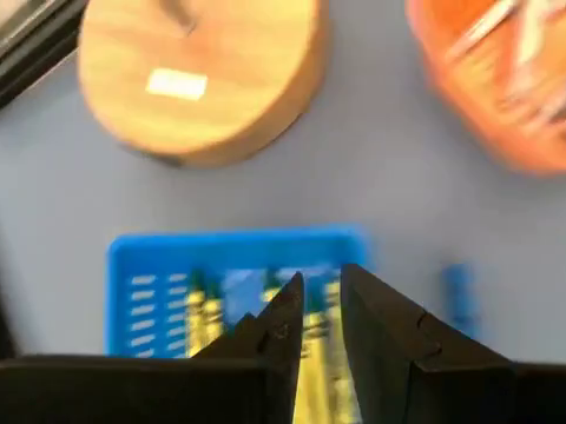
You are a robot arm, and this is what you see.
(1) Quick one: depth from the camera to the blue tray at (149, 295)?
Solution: 183 millimetres
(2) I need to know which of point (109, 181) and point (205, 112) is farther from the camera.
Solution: Point (109, 181)
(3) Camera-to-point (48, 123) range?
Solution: 258 millimetres
